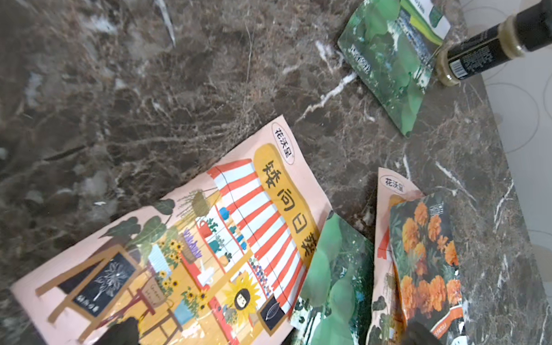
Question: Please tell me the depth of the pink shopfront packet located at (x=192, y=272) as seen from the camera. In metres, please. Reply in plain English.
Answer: In this image, the depth of the pink shopfront packet located at (x=192, y=272) is roughly 0.166 metres.

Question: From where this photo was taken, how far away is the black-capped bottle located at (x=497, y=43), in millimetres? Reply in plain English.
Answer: From the viewpoint of this photo, the black-capped bottle located at (x=497, y=43) is 307 millimetres away.

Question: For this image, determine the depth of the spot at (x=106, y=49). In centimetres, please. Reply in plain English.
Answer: Along the camera's viewing axis, the spot at (x=106, y=49) is 16.0 centimetres out.

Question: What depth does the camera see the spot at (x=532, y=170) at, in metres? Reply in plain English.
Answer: The range from the camera to the spot at (x=532, y=170) is 0.477 metres.

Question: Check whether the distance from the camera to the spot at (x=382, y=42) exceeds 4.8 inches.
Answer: yes

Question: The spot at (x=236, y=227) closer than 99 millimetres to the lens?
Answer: no

